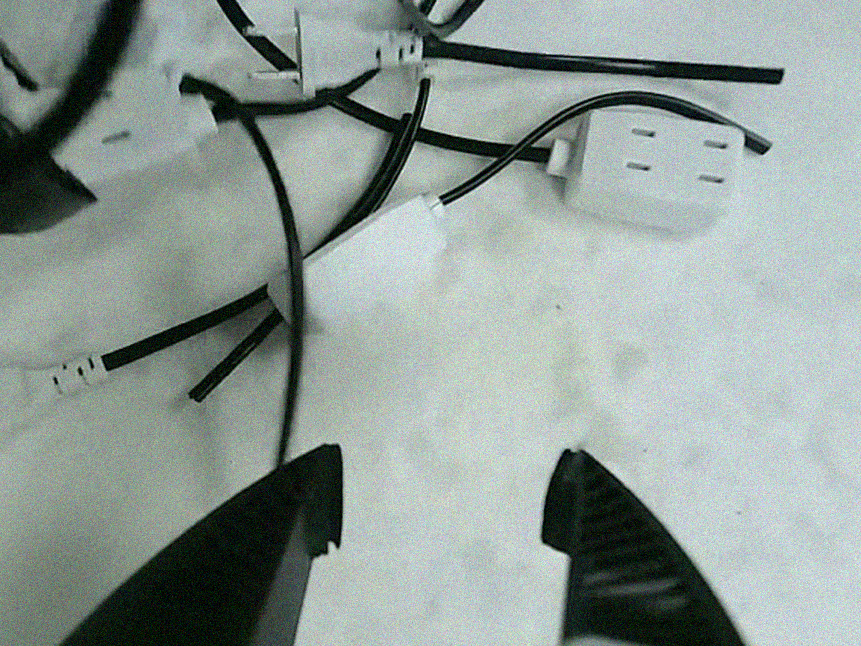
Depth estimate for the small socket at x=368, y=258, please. roughly 19.0cm
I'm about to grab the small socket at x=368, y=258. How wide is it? roughly 2.4cm
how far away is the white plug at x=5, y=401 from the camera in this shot roughly 20.2cm
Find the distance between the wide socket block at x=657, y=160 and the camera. roughly 20.7cm
